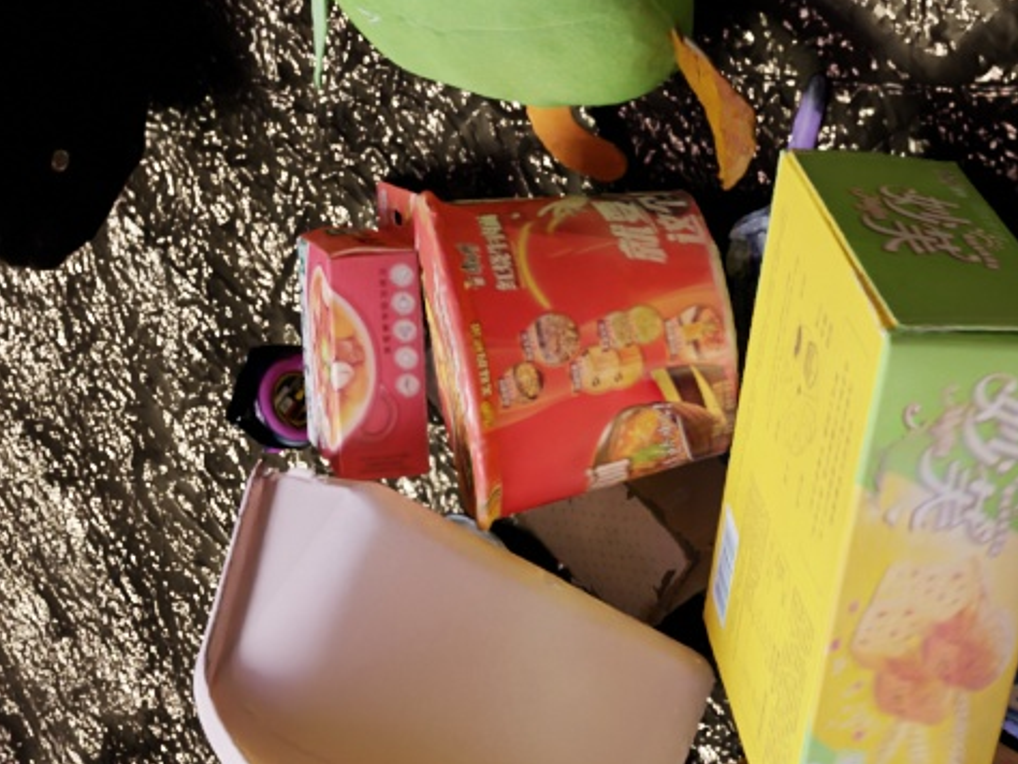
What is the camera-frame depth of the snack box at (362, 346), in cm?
91.7
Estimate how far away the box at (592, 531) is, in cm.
89.2
